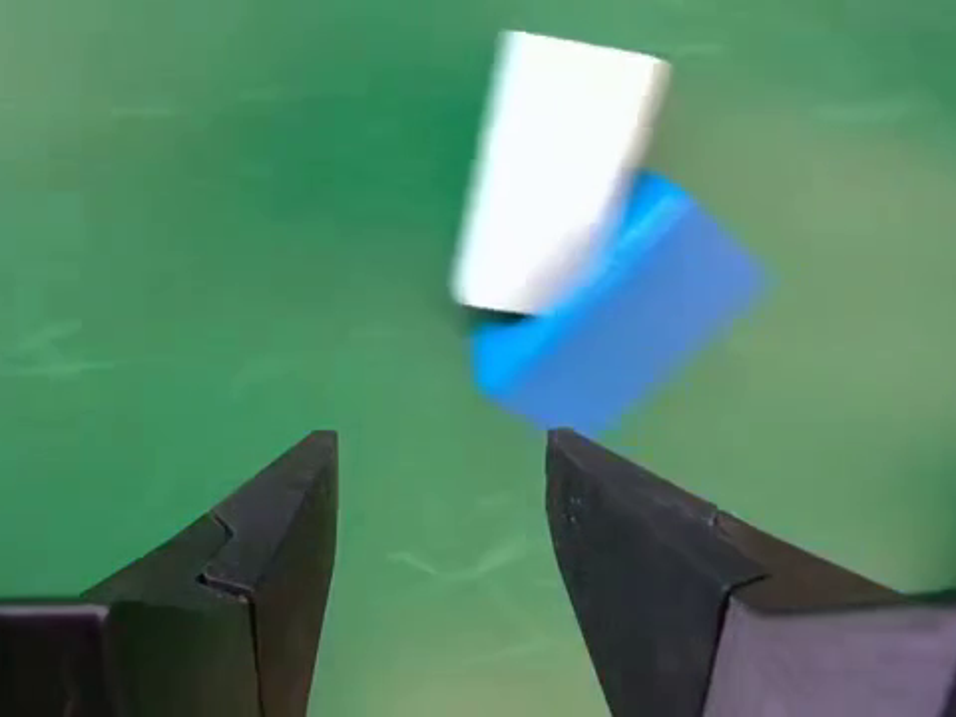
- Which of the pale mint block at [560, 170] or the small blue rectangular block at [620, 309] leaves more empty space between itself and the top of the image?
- The small blue rectangular block
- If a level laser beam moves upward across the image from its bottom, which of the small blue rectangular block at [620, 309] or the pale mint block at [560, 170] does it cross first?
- The small blue rectangular block
